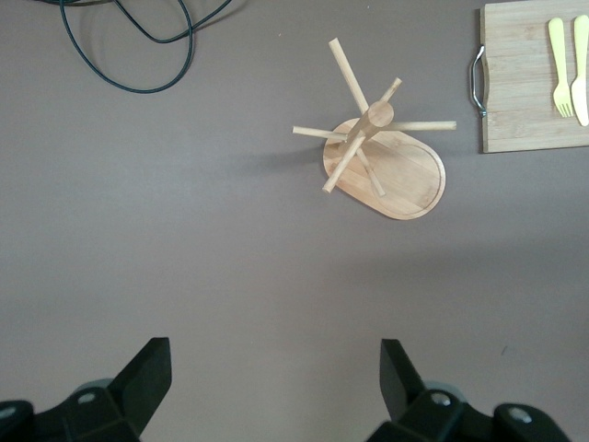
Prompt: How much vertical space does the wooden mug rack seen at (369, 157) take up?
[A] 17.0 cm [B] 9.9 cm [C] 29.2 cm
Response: [C]

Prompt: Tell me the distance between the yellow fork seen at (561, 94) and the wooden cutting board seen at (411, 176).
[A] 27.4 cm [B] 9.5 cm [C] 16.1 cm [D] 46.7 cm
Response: [A]

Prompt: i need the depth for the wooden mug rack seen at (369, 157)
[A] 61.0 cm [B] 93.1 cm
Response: [A]

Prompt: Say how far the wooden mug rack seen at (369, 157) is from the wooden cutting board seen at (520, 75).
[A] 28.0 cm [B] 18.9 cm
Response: [A]

